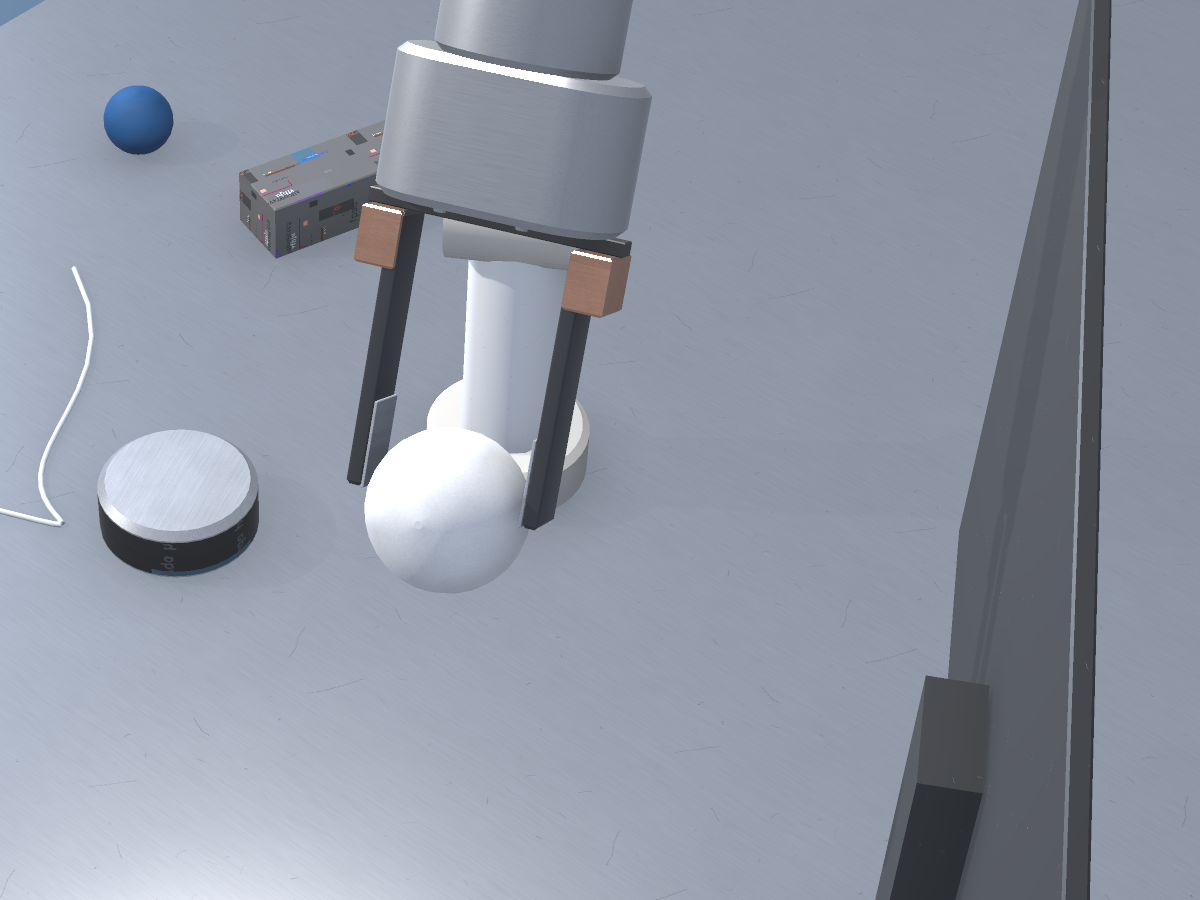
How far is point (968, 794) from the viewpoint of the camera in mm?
1048

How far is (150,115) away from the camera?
67.19 inches

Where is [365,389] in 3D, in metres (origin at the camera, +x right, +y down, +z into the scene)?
(-0.093, -0.024, 1.106)

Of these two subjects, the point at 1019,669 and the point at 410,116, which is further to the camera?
the point at 410,116

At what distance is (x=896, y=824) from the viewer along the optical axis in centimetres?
112.5

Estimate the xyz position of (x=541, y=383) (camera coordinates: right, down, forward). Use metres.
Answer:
(-0.031, -0.035, 1.486)

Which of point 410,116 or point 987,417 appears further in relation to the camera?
point 987,417

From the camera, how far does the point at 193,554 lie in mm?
1464

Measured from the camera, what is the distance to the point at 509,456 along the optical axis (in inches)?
43.72

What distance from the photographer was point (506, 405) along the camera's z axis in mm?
1489

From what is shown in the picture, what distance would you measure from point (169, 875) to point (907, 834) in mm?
426

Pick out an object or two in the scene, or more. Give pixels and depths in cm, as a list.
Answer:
- ball (446, 510): 108.2 cm

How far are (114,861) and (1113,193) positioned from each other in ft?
2.610

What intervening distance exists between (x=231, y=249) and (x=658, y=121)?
0.300m

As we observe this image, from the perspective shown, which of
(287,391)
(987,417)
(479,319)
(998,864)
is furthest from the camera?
(287,391)

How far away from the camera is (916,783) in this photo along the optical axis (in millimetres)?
1049

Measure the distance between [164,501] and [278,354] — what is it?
0.169m

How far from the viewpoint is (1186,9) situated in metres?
1.930
